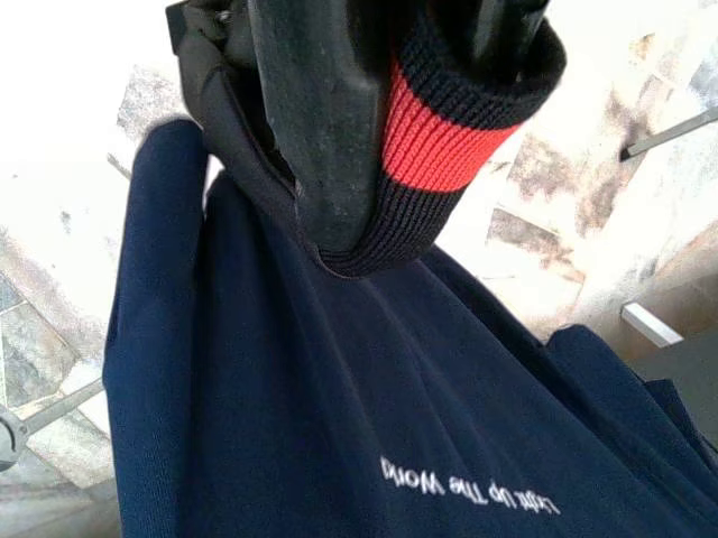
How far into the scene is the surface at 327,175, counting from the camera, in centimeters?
About 6.4 centimeters
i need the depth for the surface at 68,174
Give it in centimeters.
About 67.8 centimeters
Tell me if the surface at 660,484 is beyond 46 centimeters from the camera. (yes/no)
No
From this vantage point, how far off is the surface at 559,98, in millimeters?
About 846 millimeters
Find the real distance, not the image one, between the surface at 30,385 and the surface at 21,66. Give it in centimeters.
About 58.2 centimeters
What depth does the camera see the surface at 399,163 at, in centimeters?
About 6.1 centimeters
